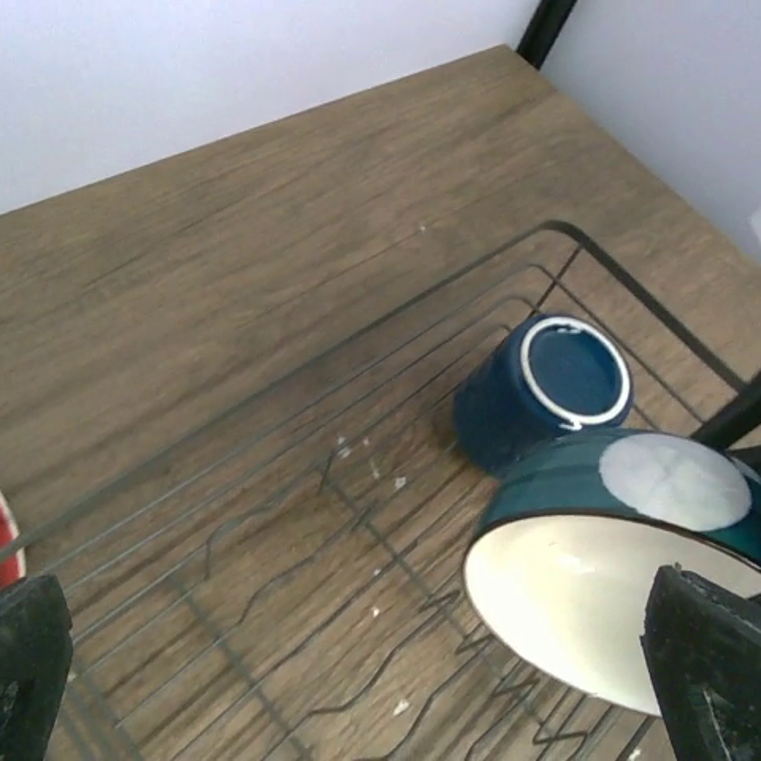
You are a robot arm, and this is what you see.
(1) If the dark blue mug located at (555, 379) were pushed sideways toward the image's middle, would it go left or right?
Solution: left
(2) Measuring the dark blue mug's sideways offset from the gripper along the camera's left-to-right axis, is it positive or negative?
Solution: positive
